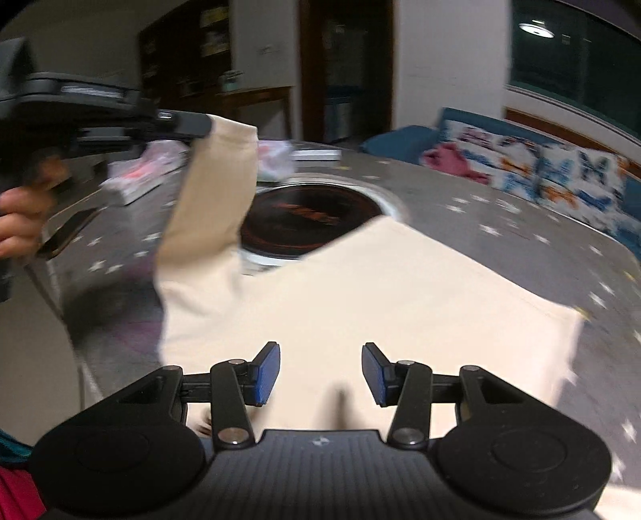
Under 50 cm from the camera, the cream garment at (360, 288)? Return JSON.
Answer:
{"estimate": true}
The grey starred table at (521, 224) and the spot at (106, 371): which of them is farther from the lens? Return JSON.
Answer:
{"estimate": "grey starred table at (521, 224)"}
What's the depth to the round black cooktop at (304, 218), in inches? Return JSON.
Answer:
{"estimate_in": 16.3}
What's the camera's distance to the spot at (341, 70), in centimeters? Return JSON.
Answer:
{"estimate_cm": 328.3}
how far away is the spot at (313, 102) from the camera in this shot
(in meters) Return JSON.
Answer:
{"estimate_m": 2.306}
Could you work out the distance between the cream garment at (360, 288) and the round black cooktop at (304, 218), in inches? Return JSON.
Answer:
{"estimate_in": 6.8}
